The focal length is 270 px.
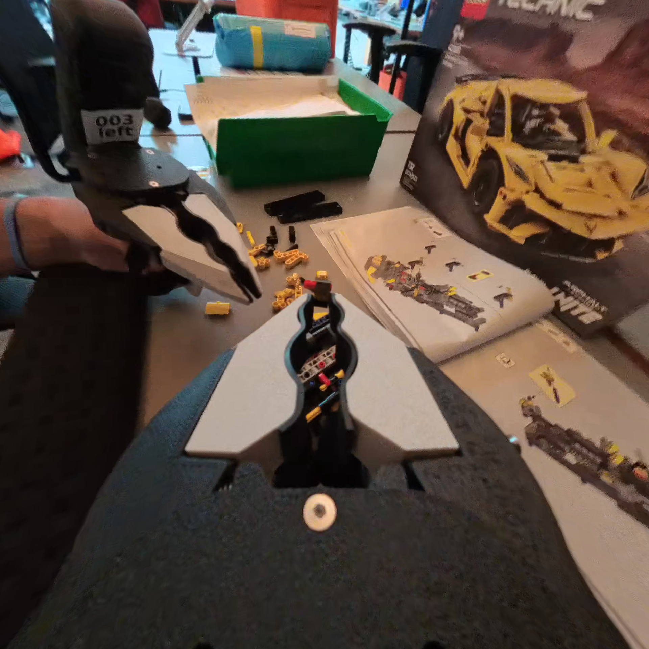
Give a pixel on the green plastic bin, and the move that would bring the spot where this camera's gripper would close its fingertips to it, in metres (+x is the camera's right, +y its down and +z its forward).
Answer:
[298, 147], offset (-0.040, -0.265, 0.279)

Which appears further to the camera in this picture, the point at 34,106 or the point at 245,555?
the point at 34,106

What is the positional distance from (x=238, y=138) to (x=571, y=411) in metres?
0.513

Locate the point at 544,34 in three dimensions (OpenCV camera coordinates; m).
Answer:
(0.224, -0.295, 0.277)

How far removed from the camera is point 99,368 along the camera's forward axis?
223 millimetres

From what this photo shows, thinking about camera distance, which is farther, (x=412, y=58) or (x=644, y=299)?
(x=412, y=58)

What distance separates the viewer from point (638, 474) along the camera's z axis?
22.6 centimetres

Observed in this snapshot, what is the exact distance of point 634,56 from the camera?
0.230m

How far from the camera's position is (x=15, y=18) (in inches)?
34.13

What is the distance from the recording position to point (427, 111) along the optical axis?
420mm

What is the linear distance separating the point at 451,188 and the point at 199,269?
0.400 meters

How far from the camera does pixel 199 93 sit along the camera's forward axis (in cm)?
48.1

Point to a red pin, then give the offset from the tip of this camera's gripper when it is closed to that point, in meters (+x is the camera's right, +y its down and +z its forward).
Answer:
(308,284), offset (-0.007, -0.006, -0.012)

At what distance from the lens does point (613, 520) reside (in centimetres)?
20.4

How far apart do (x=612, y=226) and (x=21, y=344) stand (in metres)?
0.552

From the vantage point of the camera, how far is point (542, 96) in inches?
11.41

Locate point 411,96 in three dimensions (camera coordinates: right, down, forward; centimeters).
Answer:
(38.3, -100.8, 120.4)

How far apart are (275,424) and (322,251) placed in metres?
0.330

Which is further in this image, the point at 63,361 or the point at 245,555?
the point at 63,361
